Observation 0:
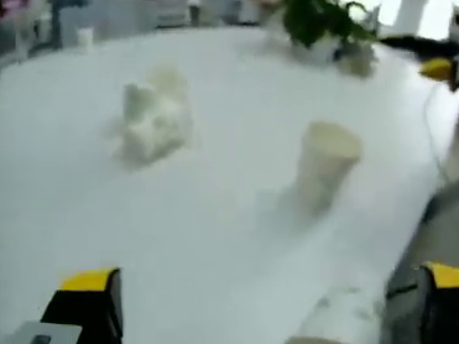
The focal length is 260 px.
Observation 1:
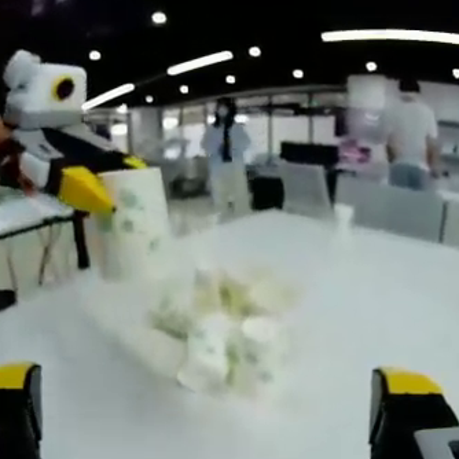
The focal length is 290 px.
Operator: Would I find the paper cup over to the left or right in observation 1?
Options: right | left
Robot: left
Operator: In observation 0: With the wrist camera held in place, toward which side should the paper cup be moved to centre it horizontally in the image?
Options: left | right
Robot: left
